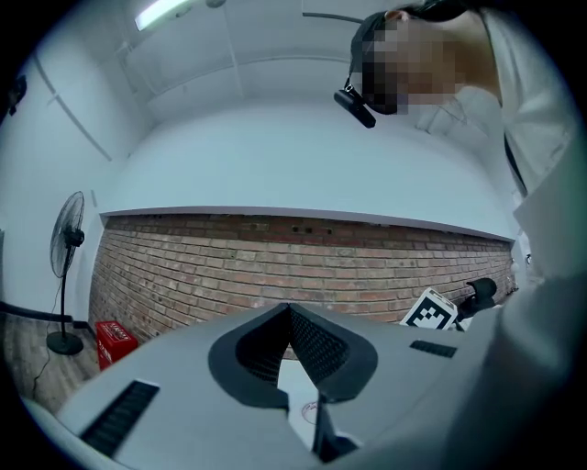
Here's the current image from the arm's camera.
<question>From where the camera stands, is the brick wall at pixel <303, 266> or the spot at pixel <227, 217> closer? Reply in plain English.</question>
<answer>Comparing the brick wall at pixel <303, 266> with the spot at pixel <227, 217>, the nearer to the camera is the brick wall at pixel <303, 266>.</answer>
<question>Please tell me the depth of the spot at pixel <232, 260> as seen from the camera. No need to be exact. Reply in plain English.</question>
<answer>As far as I can tell, the spot at pixel <232, 260> is 0.77 meters from the camera.</answer>
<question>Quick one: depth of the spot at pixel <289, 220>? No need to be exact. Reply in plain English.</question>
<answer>The distance from the camera to the spot at pixel <289, 220> is 0.85 meters.</answer>
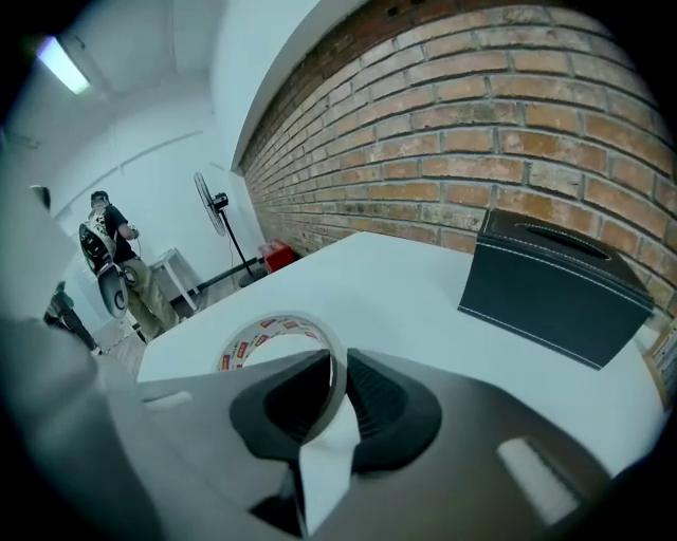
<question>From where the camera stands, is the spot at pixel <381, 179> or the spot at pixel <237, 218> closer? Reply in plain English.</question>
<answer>Comparing the spot at pixel <381, 179> with the spot at pixel <237, 218>, the nearer to the camera is the spot at pixel <381, 179>.</answer>
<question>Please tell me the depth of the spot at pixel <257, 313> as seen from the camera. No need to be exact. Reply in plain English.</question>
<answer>As far as I can tell, the spot at pixel <257, 313> is 0.24 meters from the camera.</answer>
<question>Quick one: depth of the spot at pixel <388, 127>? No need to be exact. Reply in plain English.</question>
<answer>The distance from the camera to the spot at pixel <388, 127> is 0.35 meters.</answer>
